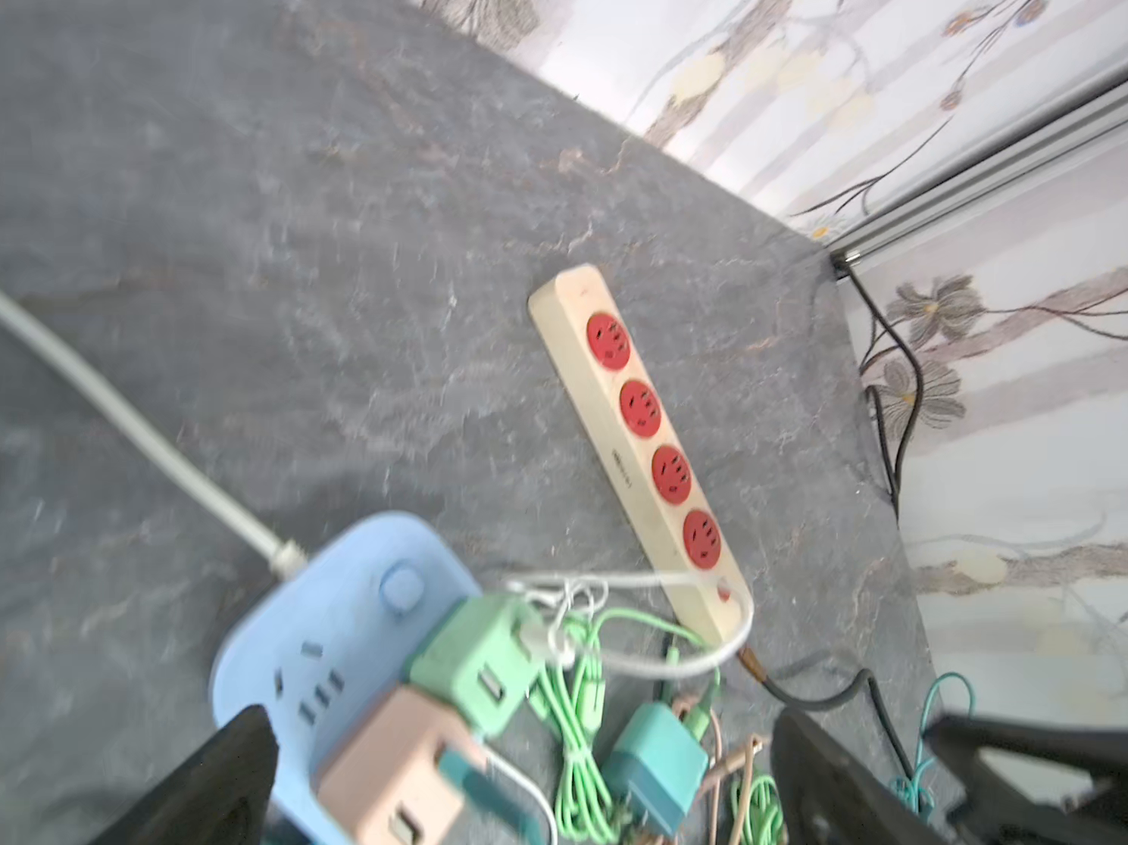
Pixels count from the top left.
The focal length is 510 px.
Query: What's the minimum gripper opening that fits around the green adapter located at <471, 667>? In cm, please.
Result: Edge to edge, the green adapter located at <471, 667> spans 3.8 centimetres.
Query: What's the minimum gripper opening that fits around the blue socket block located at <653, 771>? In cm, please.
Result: Edge to edge, the blue socket block located at <653, 771> spans 4.8 centimetres.
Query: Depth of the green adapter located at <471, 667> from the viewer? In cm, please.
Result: From the viewpoint of this photo, the green adapter located at <471, 667> is 16.3 centimetres away.
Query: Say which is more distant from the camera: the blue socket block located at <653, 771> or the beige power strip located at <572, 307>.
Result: Between the blue socket block located at <653, 771> and the beige power strip located at <572, 307>, the object deeper in the scene is the beige power strip.
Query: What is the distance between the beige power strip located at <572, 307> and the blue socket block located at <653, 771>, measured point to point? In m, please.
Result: The estimated distance from the blue socket block located at <653, 771> to the beige power strip located at <572, 307> is 0.240 metres.
